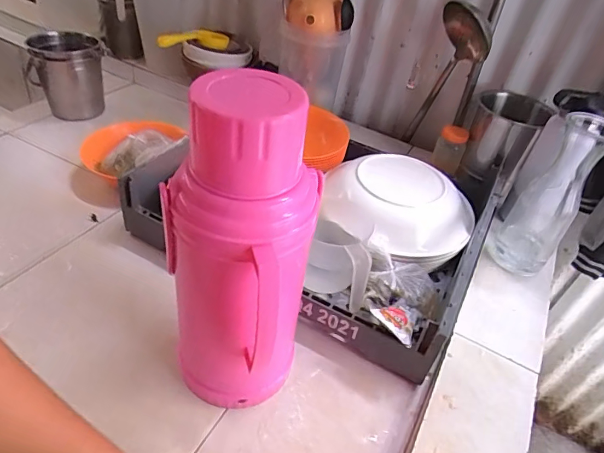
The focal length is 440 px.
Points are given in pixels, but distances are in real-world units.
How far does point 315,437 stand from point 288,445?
0.036m

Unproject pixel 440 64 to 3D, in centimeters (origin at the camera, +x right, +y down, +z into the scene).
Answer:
(30.3, -35.5, 96.3)

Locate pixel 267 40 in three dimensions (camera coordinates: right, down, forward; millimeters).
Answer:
(-80, -429, 1014)

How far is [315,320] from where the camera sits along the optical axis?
65.2 cm

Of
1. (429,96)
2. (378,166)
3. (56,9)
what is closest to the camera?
(378,166)

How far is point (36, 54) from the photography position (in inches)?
35.84

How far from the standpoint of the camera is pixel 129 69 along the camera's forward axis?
1181 millimetres

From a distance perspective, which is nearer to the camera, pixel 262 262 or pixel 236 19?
pixel 262 262

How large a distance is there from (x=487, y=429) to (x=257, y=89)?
0.493 meters

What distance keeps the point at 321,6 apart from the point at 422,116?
1.154 feet

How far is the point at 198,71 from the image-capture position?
1.067 meters

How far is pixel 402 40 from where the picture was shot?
3.060 ft

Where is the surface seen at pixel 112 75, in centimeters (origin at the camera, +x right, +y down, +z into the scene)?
(-52.3, -41.7, 121.8)

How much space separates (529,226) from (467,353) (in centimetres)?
27.4

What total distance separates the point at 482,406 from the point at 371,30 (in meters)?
0.713

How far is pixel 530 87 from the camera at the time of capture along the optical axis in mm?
968

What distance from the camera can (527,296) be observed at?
728 mm

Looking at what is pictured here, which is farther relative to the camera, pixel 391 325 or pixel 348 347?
pixel 348 347

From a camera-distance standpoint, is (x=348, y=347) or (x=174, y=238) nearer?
(x=174, y=238)

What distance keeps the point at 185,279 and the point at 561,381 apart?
122.6cm

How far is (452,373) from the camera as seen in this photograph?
61.2 cm

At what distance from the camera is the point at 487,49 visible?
33.41 inches

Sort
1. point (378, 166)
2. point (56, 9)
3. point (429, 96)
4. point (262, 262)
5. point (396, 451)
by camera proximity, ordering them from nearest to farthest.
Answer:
1. point (262, 262)
2. point (396, 451)
3. point (378, 166)
4. point (429, 96)
5. point (56, 9)
